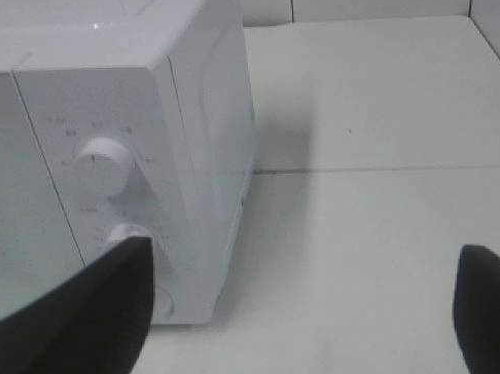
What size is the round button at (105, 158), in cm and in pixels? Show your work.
Real size ≈ 3.9 cm
Opposite edges: (91, 191), (114, 139)
Size in the image = √((114 - 91)² + (191 - 139)²) = 57 px
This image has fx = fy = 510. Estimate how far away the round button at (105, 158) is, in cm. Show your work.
Distance = focal length · real size / size in the image = 510 · 3.9 / 57 = 34.9 cm
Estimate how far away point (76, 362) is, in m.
0.078
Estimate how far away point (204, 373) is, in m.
0.418
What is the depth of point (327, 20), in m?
1.065
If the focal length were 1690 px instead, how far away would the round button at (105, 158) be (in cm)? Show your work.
Distance = focal length · real size / size in the image = 1690 · 3.9 / 57 = 115.6 cm
